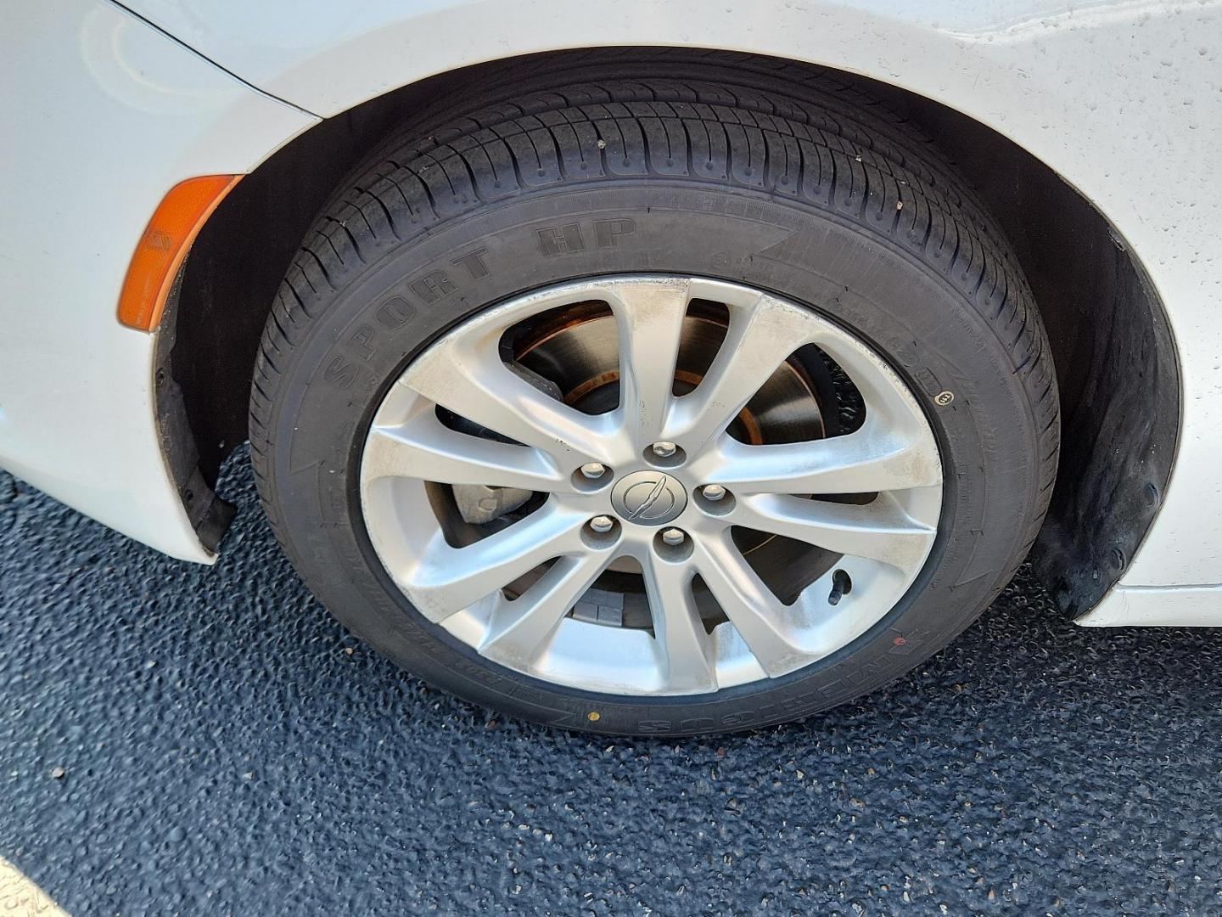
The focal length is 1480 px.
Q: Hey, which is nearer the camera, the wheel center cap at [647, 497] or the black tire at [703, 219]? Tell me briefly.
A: That would be the black tire.
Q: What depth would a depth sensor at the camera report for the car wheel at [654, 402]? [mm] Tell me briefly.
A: Roughly 1244 millimetres from the viewpoint.
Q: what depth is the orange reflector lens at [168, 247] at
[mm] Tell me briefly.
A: Somewhere near 1146 millimetres.
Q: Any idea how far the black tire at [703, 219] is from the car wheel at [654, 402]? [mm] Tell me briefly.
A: 176 millimetres
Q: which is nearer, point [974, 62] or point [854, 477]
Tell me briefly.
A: It's point [974, 62].
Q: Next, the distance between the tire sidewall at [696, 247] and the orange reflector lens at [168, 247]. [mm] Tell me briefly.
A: They're about 409 millimetres apart.
